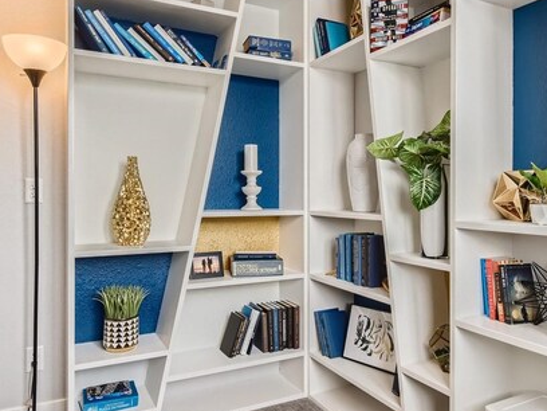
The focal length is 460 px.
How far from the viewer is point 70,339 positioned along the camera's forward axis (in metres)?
1.87

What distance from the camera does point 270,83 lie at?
2.56 meters

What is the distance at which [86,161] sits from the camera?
2192 millimetres

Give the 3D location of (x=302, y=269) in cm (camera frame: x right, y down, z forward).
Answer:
(15, 33, 241)

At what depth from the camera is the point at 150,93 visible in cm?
229

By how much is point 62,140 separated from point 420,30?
64.3 inches

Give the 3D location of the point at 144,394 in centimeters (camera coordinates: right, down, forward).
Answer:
(-61, 88, 218)

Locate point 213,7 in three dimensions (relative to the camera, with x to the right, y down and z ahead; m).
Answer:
(-0.29, -0.96, 2.20)

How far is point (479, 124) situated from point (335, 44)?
3.15 ft

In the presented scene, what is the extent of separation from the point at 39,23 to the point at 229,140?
40.7 inches

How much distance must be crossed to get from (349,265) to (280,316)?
48 centimetres

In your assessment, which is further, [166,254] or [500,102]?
[166,254]

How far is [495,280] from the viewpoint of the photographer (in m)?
1.51

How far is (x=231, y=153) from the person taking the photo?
2.48 m

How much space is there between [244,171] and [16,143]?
3.53 ft

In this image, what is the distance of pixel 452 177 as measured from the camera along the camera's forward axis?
4.99 feet

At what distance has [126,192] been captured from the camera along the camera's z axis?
6.88 ft

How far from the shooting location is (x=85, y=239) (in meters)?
2.20

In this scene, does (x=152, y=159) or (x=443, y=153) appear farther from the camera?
(x=152, y=159)

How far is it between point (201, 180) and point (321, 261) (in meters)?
0.77
